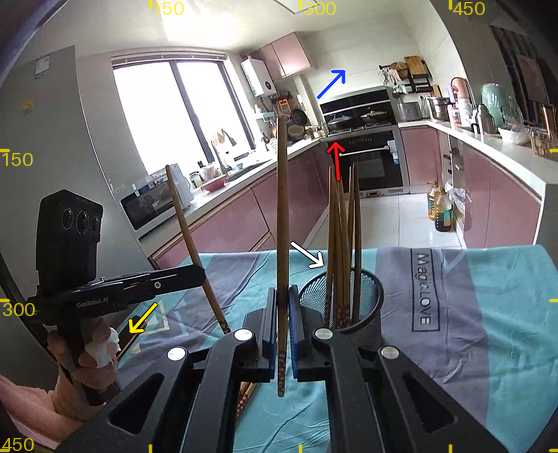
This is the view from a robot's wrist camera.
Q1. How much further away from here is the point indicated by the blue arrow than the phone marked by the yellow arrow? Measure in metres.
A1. 1.53 metres

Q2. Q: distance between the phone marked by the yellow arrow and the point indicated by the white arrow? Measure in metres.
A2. 0.47 metres

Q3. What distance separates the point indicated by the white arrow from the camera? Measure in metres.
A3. 0.39 metres

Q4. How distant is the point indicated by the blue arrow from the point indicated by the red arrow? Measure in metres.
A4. 1.05 metres

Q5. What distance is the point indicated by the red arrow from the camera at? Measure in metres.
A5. 2.06 metres

